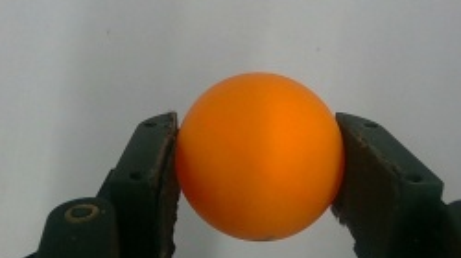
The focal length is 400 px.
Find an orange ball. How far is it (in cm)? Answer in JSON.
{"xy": [260, 144], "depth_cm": 7.4}
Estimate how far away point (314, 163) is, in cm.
7.6
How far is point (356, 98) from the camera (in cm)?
22.8
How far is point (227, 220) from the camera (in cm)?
7.7
